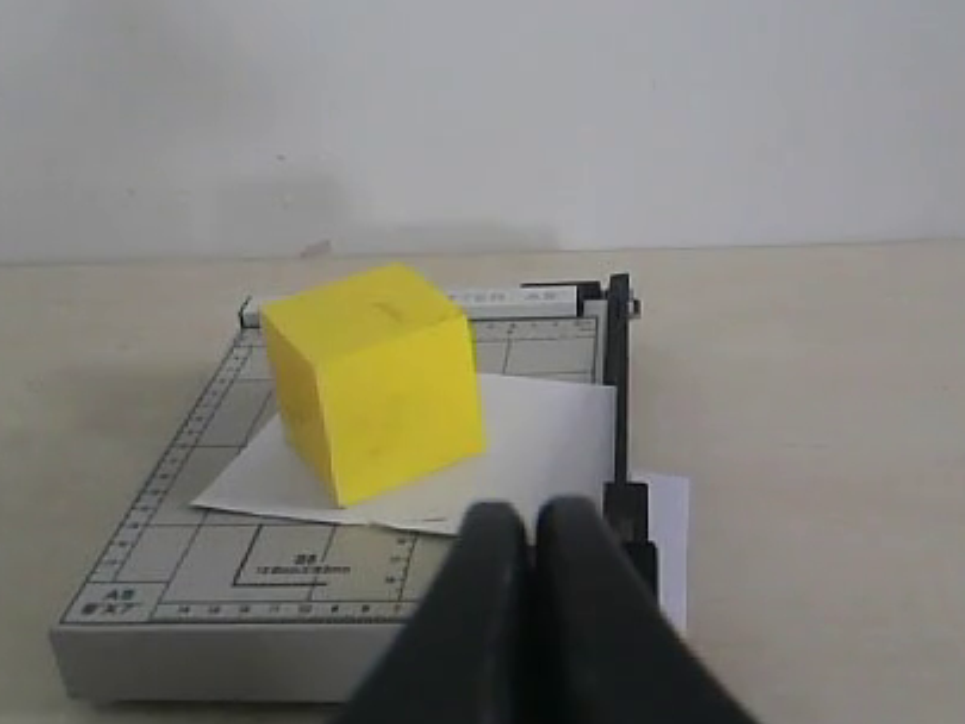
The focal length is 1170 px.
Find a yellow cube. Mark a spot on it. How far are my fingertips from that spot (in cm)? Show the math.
Where the fingertips would meet: pixel (529, 581), depth: about 12.0 cm
Yellow cube: pixel (372, 353), depth: about 41.9 cm
Ahead = object depth - fingertip depth = 41.9 - 12.0 = 29.9 cm
Right of the fingertips: about -5.7 cm
Down from the fingertips: about -0.2 cm
Straight-line distance = sqrt(ahead^2 + right^2 + down^2) = sqrt(29.9^2 + (-5.7)^2 + (-0.2)^2) = 30.4 cm
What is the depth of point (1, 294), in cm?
73.8
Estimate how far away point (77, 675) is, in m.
0.398
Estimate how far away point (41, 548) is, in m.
0.493
